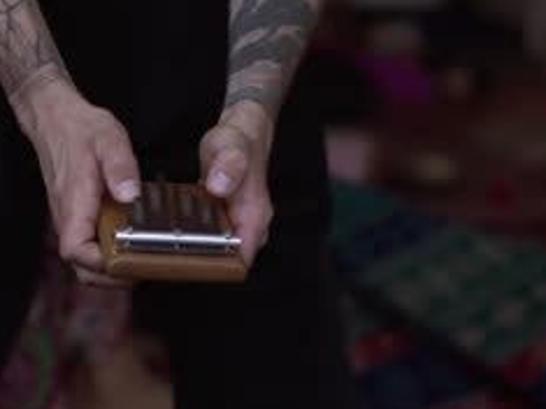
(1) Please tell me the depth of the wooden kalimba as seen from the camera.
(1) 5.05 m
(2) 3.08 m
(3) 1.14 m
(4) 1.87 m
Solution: (4) 1.87 m
